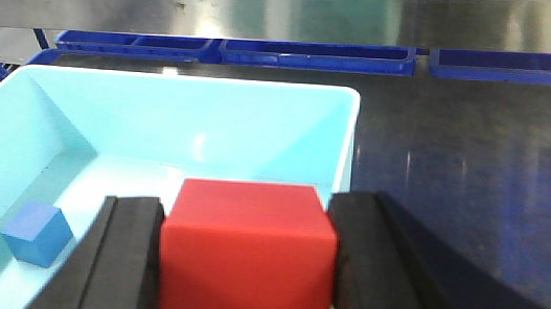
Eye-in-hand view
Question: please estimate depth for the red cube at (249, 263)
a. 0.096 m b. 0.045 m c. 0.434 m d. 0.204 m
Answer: a

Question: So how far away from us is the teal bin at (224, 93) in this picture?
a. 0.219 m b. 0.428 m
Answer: b

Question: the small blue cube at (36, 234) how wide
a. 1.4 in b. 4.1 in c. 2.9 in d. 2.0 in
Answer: d

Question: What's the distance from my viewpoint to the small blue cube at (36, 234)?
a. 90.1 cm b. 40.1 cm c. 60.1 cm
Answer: b

